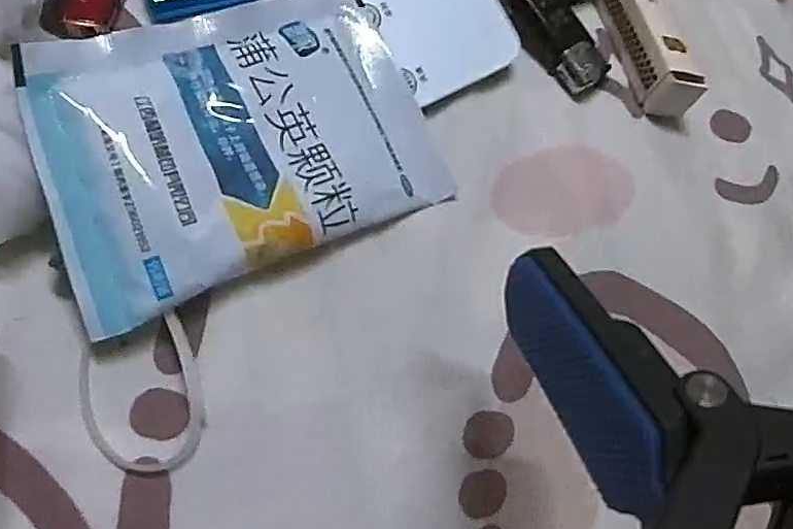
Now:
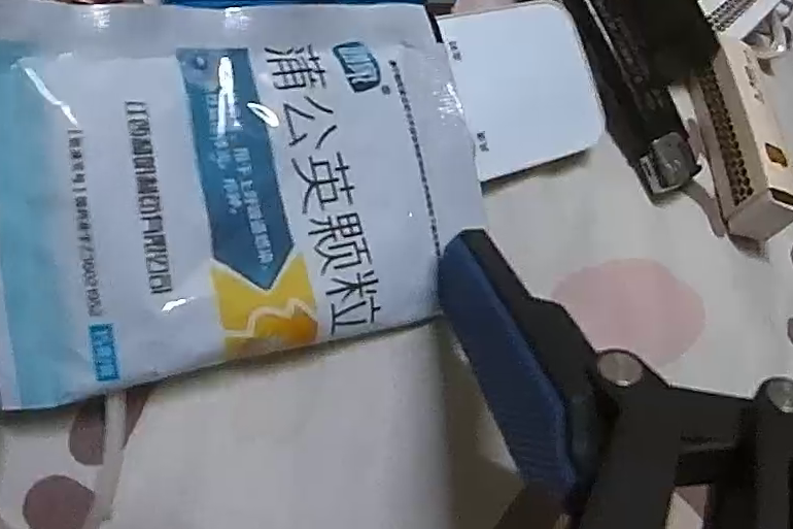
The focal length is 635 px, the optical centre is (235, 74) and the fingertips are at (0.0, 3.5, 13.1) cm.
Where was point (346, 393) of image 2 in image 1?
[352, 281]
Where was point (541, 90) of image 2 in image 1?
[463, 26]
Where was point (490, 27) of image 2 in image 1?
out of view
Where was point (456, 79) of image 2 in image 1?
[383, 32]
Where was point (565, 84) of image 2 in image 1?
[483, 17]
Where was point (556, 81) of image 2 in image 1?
[475, 17]
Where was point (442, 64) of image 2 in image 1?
[369, 23]
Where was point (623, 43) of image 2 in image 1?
out of view
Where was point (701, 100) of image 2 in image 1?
[606, 11]
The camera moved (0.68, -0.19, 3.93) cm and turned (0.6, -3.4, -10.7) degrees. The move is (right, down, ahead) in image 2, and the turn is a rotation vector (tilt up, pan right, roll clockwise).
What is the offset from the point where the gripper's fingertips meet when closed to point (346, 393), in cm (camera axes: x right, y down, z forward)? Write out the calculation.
Match in image 1: (352, 281)
Lens distortion: too large to triangulate
Estimated depth ~ 10.5 cm
Right of the camera ~ 2.1 cm
Down from the camera ~ 5.9 cm
From the fingertips = (right, down, depth) - fingertips = (2.1, 5.9, 10.5) - (0.0, 3.5, 13.1) = (2.1, 2.4, -2.6) cm
Is that point where the fingertips would close? maybe
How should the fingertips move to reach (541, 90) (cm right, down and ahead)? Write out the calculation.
Match in image 1: (463, 26)
Lens distortion: too large to triangulate
Estimated depth ~ 13.9 cm
Right of the camera ~ 7.3 cm
Down from the camera ~ 0.4 cm
From the fingertips = (right, down, depth) - fingertips = (7.3, 0.4, 13.9) - (0.0, 3.5, 13.1) = (7.3, -3.1, 0.8) cm
Is that point where the fingertips would close? no
